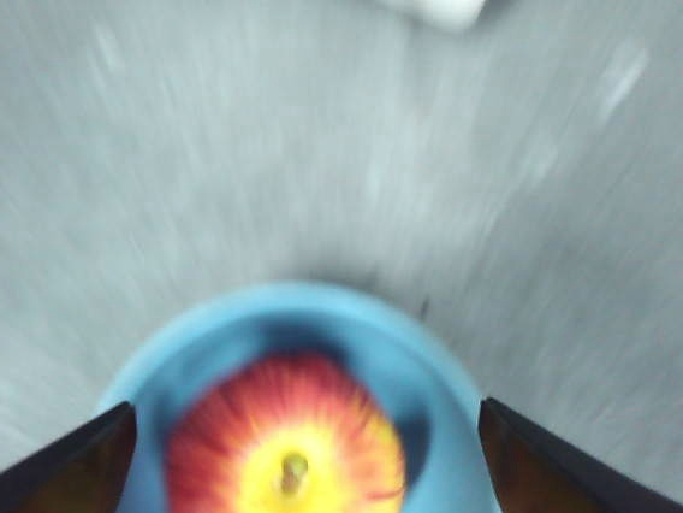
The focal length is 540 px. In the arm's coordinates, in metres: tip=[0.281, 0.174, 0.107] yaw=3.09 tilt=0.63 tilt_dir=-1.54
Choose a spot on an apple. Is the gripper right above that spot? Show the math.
Apple: at (289, 483)
Going straight down, the gripper lands at: (315, 419)
Offset right in the picture ≈ -0.007 m
Offset up in the picture ≈ -0.016 m
Picture right, in the arm's axes = (cos(yaw), sin(yaw)) = (cos(3.09), sin(3.09)) = (-0.999, 0.052)
Picture up, in the arm's axes = (-sin(yaw), cos(yaw)) = (-0.052, -0.999)
Move = offset right · picture right + offset up · picture up = -0.007 · (-0.999, 0.052) + (-0.016) · (-0.052, -0.999) = (0.008, 0.016) m
New position = tip + move = (0.281, 0.174) + (0.008, 0.016) = (0.289, 0.190) m
Distance to move = √(0.008² + 0.016²) = 0.018 m
Lined up (within 0.02 m)? 0.018 < 0.02, so yes
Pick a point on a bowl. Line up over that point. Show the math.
Bowl: at (443, 422)
Going straight down, the gripper lands at: (315, 419)
Offset right in the picture ≈ 0.039 m
Offset up in the picture ≈ 0.001 m
Picture right, in the arm's axes = (cos(yaw), sin(yaw)) = (cos(3.09), sin(3.09)) = (-0.999, 0.052)
Picture up, in the arm's axes = (-sin(yaw), cos(yaw)) = (-0.052, -0.999)
Move = offset right · picture right + offset up · picture up = 0.039 · (-0.999, 0.052) + 0.001 · (-0.052, -0.999) = (-0.039, 0.001) m
New position = tip + move = (0.281, 0.174) + (-0.039, 0.001) = (0.242, 0.175) m
Distance to move = √((-0.039)² + 0.001²) = 0.039 m
Lined up to begin with (within 0.02 m)? 0.039 ≥ 0.02, so no
